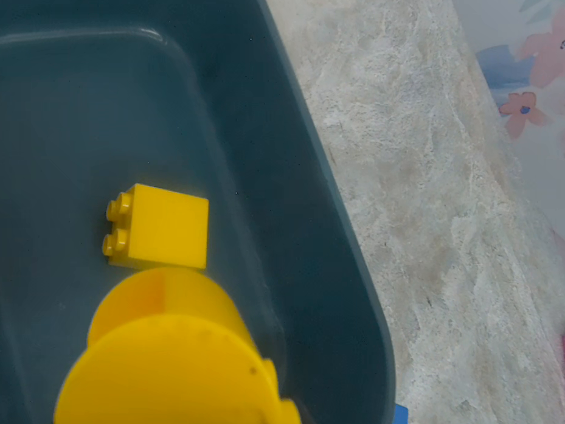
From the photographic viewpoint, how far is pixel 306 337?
233mm

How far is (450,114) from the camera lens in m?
0.41

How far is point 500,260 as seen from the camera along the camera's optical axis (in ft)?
1.31

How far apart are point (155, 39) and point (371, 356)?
19.3 cm

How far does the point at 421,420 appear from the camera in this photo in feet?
0.99

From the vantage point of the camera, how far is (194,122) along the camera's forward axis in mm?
236

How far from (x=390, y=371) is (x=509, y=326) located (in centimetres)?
22.6

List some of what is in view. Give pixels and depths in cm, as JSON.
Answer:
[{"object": "rounded yellow lego", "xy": [172, 379], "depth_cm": 6.9}, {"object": "dark teal container", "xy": [76, 81], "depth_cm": 19.6}, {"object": "square yellow lego", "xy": [158, 227], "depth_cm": 17.7}]

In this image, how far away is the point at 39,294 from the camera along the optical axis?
16.7 cm

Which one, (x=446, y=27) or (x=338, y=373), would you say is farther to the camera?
(x=446, y=27)

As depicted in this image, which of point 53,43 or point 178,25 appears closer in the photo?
point 53,43

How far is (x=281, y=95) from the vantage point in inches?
8.11

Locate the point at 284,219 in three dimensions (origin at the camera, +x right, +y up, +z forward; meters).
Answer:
(-0.001, -0.003, 0.224)

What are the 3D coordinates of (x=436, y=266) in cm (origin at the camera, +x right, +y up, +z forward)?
(10.9, -3.6, 34.7)

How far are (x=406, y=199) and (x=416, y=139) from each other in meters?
0.06

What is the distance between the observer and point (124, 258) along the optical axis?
174mm

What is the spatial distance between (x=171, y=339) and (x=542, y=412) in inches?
15.60

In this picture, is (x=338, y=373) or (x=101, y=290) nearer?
(x=101, y=290)
